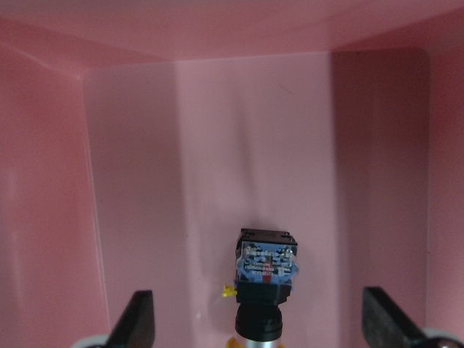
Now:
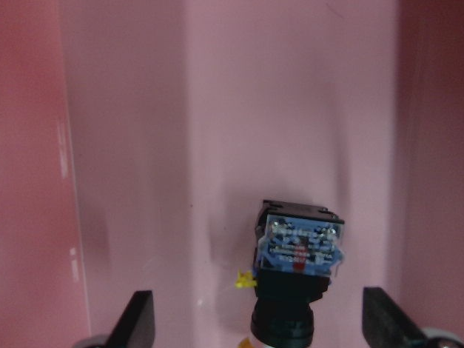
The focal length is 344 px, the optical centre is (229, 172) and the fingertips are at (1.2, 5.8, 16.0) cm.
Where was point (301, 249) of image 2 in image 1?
[267, 265]
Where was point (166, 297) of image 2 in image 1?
[167, 307]
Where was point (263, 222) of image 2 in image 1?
[239, 246]
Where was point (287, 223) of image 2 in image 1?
[256, 247]
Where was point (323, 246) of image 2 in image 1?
[283, 263]
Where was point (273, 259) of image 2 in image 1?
[248, 274]
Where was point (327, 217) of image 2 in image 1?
[286, 240]
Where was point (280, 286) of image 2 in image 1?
[254, 294]
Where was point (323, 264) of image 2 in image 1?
[284, 276]
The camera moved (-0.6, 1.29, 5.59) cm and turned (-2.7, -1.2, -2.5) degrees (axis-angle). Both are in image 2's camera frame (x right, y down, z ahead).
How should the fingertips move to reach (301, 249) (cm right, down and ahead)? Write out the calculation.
Same point in image 1: (267, 265)
Lens distortion: small
Without the rotation = (267, 265) rotated by (2.7, 1.2, 2.5) degrees = (270, 250)
Disparity in x = 270 − 301 = -31 px
Pixels from centre = 270 − 229 = 41 px
Depth = (focal length × move right − pixels from centre × move ahead) ÷ disparity = (344 × (-0.6) − 41 × 5.59) ÷ (-31) = (-206.4 − 229.19) ÷ (-31) = -435.59 ÷ (-31) = 14.1 cm
Right of the camera = (x − centre x) × depth ÷ focal length = (301 − 229) × 14.1 ÷ 344 = 3.0 cm
Down from the camera = (y − centre y) × depth ÷ focal length = (249 − 172) × 14.1 ÷ 344 = 3.2 cm
Offset = (right, down, depth) − fingertips = (3.0, 3.2, 14.1) − (1.2, 5.8, 16.0) = (1.8, -2.6, -1.9) cm
Would the fingertips close on that exact spot? no
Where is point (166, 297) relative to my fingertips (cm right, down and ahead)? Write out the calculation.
Same point in image 1: (167, 307)
Lens distortion: small, but the point shifts too little to triangulate reliably
Estimated depth ≈ 18.1 cm
Right of the camera = (x − centre x) × depth ÷ focal length = (166 − 229) × 18.1 ÷ 344 = -3.3 cm
Down from the camera = (y − centre y) × depth ÷ focal length = (297 − 172) × 18.1 ÷ 344 = 6.6 cm
Offset = (right, down, depth) − fingertips = (-3.3, 6.6, 18.1) − (1.2, 5.8, 16.0) = (-4.5, 0.8, 2.1) cm
Would the fingertips close on that exact spot? no
